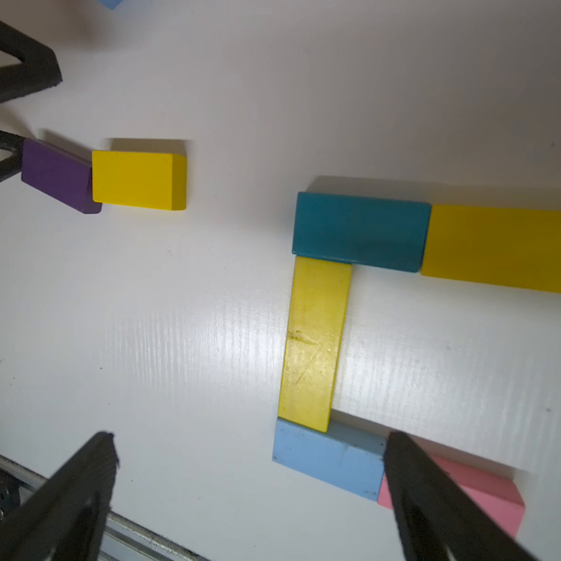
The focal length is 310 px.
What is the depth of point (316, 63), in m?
0.154
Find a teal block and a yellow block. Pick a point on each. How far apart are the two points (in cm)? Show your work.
Teal block: pixel (362, 230), depth ≈ 14.8 cm
Yellow block: pixel (516, 248), depth ≈ 12.9 cm
Difference across the image ≈ 5.7 cm
Depth difference = 14.8 − 12.9 = 1.9 cm
Distance = √(difference across the image² + depth difference²) = √(5.7² + 1.9²) = 6.0 cm
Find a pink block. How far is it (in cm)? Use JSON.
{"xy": [492, 496], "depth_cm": 15.0}
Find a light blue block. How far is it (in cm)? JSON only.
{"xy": [327, 459], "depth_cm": 17.5}
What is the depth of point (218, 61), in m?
0.169
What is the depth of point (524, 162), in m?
0.134
